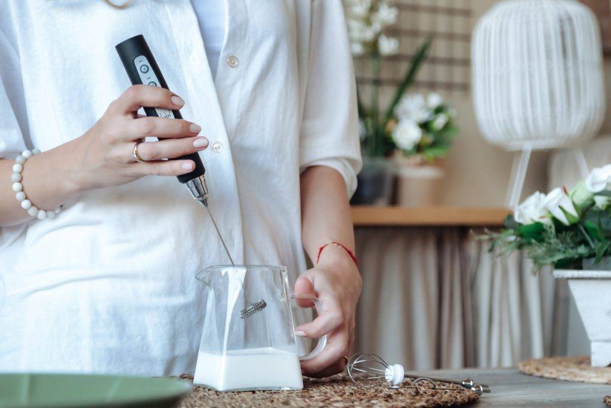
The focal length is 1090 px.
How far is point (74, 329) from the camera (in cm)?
114.4
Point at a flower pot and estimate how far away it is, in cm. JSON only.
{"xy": [417, 181], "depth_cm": 283.9}
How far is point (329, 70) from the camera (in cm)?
139.9
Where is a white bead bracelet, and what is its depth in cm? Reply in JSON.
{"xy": [20, 187], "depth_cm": 113.0}
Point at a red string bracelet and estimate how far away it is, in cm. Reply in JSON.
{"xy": [338, 246], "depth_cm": 124.4}
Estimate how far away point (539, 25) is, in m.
2.88
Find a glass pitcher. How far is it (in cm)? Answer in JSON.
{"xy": [252, 334], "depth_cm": 99.3}
